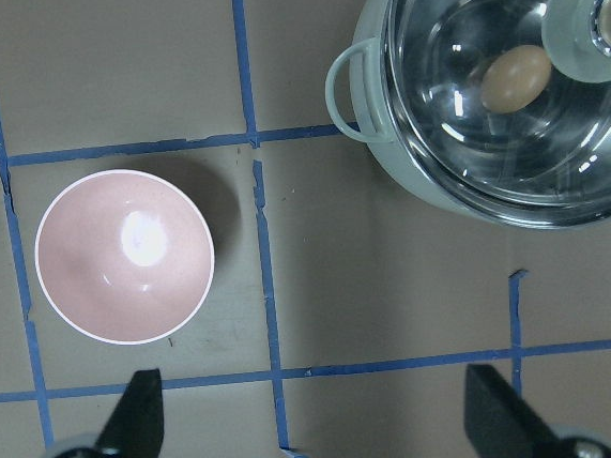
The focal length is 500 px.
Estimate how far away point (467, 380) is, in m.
0.145
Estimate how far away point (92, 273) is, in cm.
46.1
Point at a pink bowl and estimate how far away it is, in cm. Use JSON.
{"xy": [124, 248], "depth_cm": 46.9}
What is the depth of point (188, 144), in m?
0.464
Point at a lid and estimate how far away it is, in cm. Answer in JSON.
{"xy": [502, 110], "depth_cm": 40.6}
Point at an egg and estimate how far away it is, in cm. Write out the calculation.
Pixel: (517, 77)
Opposite edges: (496, 60), (534, 98)
Size in pixels = sqrt((534 - 496)^2 + (98 - 60)^2) = 54 px
Actual size: about 4.3 cm
Distance = focal length * actual size / size in pixels = 500 * 4.3 / 54 = 39.8 cm
